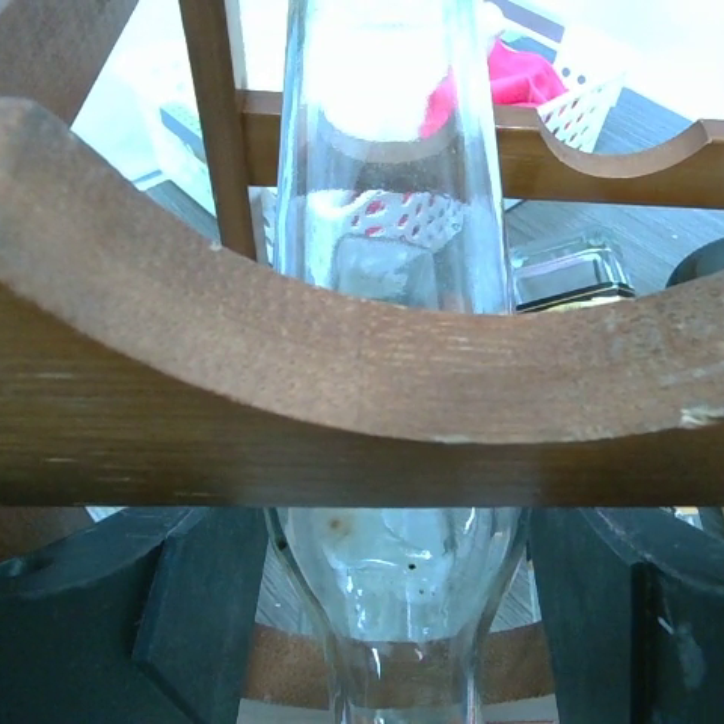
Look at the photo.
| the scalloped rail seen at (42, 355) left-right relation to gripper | left |
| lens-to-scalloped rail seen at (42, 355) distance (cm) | 5 |
